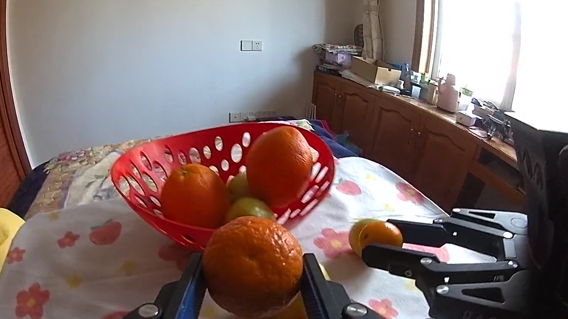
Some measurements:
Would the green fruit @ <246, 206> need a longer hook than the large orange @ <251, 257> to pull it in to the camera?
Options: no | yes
yes

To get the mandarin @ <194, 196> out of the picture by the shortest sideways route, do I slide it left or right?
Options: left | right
left

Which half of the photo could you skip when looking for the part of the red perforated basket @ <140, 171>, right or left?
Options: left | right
right

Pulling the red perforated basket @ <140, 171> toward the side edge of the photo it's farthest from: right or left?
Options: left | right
right

